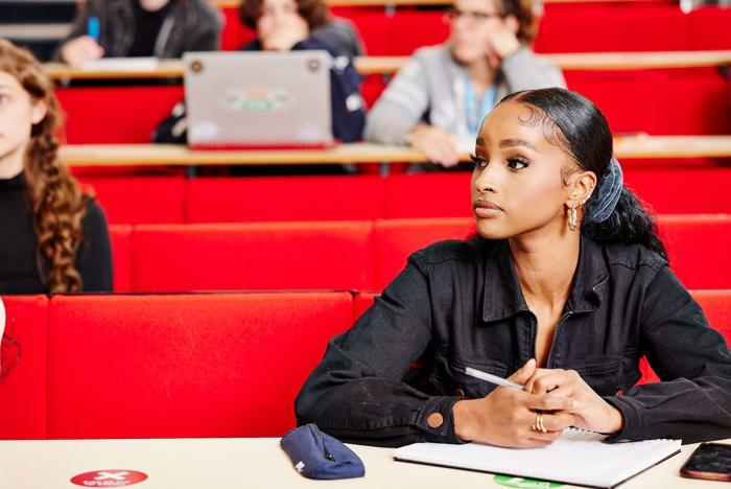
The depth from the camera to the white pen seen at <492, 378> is 2.6 m.
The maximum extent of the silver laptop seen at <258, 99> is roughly 0.3 m.
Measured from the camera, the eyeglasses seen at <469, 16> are 4.7 m away.
